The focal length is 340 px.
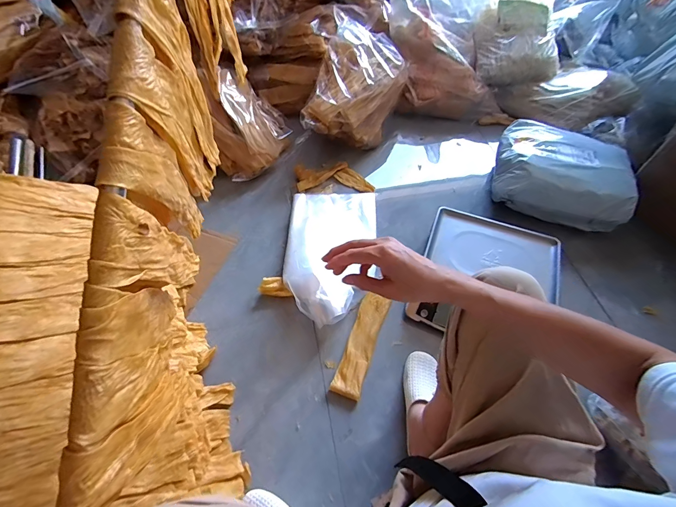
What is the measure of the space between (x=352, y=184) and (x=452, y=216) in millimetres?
367

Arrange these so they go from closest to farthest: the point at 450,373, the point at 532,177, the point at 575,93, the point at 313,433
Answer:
the point at 450,373 < the point at 313,433 < the point at 532,177 < the point at 575,93

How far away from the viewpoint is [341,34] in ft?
3.791

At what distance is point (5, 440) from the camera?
0.517 metres

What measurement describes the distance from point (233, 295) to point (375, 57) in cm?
92.5

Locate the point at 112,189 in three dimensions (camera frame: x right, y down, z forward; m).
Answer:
(-0.186, -0.053, 0.279)

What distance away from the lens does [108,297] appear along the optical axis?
0.896 ft

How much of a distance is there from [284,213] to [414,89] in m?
0.726

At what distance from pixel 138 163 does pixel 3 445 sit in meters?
0.543

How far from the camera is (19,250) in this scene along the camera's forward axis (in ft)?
2.214

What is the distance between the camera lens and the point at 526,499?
287 millimetres

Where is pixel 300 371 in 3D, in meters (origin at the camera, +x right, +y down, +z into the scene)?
(-0.092, 0.289, 0.828)

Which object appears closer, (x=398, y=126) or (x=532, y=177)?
(x=532, y=177)

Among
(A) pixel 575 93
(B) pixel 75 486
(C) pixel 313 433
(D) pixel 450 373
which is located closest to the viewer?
(B) pixel 75 486

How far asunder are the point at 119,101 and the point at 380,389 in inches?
29.46

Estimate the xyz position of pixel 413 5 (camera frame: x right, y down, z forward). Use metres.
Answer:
(0.288, -0.951, 1.294)

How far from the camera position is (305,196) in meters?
1.096

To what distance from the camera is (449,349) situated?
1.776 ft

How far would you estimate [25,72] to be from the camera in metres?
1.033

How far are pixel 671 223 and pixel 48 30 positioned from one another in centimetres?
211.1

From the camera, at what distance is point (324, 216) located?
3.409 ft

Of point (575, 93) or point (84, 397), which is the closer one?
point (84, 397)

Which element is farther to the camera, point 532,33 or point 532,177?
point 532,33
